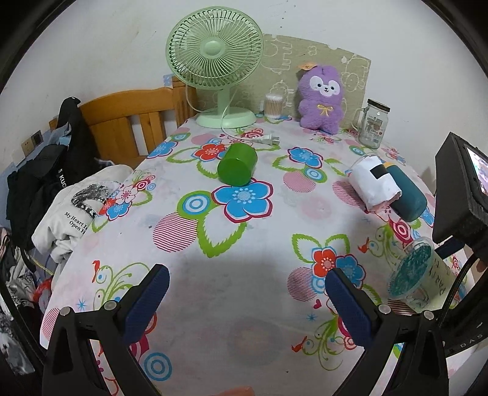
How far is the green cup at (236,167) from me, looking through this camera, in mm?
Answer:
252 millimeters
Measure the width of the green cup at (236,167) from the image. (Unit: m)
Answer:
0.047 meters
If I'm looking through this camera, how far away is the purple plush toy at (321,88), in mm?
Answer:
409 millimeters
